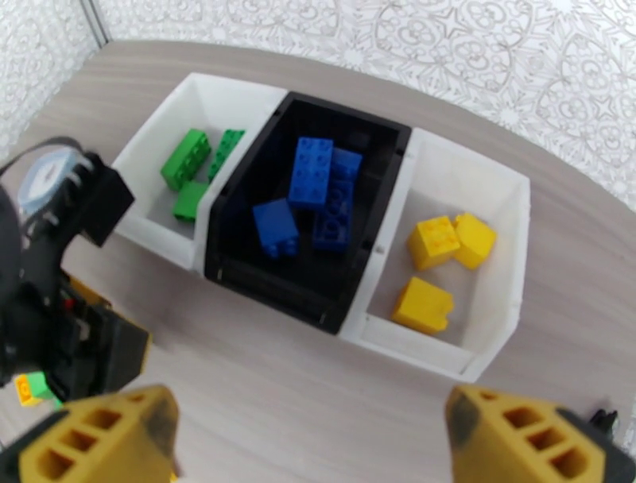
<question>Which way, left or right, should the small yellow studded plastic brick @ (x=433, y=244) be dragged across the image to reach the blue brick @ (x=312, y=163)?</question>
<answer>left</answer>
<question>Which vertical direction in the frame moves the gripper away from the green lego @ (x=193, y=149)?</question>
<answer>down</answer>
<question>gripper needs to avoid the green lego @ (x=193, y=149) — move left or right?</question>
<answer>right</answer>
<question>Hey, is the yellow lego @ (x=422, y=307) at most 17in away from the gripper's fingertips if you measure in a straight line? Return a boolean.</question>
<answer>True</answer>
